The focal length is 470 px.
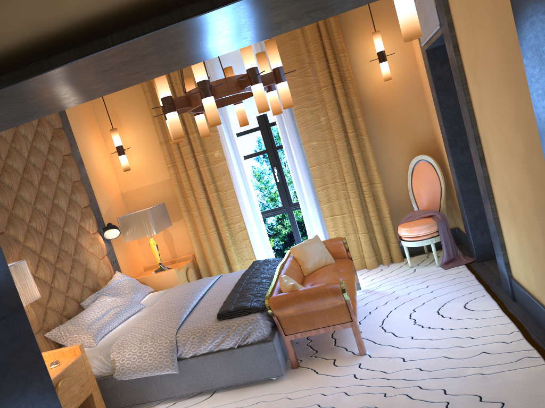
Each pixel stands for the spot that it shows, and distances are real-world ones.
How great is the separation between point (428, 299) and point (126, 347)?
2594 mm

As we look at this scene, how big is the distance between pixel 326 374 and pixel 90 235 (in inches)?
118

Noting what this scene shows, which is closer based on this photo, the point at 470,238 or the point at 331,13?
the point at 331,13

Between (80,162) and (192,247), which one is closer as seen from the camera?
(80,162)

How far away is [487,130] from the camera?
3313 millimetres

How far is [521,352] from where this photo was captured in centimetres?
298

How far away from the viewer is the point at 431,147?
17.7 ft

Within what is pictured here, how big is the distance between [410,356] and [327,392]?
0.65 meters

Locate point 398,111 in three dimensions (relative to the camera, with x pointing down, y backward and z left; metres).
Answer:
(-1.17, -5.38, -1.44)

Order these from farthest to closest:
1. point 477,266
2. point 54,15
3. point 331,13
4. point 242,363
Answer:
point 477,266 → point 242,363 → point 331,13 → point 54,15

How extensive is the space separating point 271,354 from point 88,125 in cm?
383

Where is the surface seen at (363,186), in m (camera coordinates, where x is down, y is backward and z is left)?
(-0.32, -5.38, -1.04)

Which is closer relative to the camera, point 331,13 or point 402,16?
point 331,13

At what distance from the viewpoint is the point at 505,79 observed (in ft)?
8.79

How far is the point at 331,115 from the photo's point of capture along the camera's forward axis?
208 inches

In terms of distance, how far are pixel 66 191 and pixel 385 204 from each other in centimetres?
346

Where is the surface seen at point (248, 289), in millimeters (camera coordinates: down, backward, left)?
(641, -4006, 206)

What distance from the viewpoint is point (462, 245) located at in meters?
5.46

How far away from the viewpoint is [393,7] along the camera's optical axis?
5.20 m

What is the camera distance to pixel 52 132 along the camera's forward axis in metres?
4.88

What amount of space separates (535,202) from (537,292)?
2.52 feet

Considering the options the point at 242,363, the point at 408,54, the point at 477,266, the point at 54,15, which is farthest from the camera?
the point at 408,54

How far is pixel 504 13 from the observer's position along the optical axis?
2.44 meters
